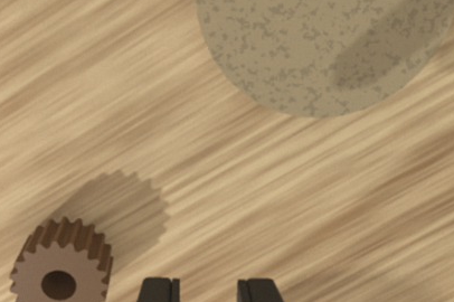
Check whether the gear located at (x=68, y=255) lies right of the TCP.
No
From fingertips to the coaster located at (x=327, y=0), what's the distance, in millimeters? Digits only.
108
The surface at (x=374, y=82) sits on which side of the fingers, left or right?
right
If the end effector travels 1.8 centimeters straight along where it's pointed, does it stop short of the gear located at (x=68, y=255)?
Yes
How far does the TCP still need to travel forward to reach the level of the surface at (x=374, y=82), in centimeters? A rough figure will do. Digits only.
5
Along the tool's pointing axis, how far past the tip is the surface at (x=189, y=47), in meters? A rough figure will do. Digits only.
0.05
